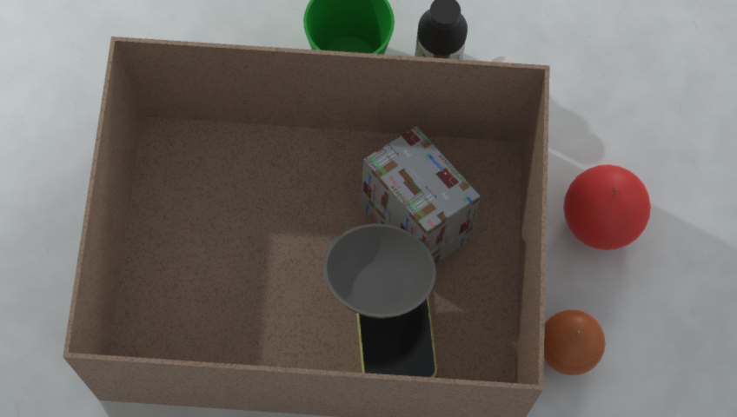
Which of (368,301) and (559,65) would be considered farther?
(559,65)

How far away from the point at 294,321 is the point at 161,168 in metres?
0.211

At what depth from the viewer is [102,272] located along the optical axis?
3.978 ft

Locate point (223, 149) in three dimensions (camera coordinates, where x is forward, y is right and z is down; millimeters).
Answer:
(1342, -148, -60)

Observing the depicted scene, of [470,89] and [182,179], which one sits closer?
[470,89]

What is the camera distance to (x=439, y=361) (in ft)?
4.161

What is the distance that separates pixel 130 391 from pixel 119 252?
0.492ft

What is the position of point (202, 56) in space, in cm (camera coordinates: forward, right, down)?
(121.6, -15.4, -14.0)

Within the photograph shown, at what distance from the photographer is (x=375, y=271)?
1236 mm

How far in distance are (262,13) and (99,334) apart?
398 mm

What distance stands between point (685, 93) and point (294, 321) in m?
0.474

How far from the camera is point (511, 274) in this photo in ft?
4.266

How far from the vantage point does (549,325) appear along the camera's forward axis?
4.063ft

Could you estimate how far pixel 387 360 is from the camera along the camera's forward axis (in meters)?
1.259

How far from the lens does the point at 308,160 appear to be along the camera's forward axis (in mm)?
1339

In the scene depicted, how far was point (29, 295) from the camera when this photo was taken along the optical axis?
128.8 cm

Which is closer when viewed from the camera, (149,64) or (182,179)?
(149,64)
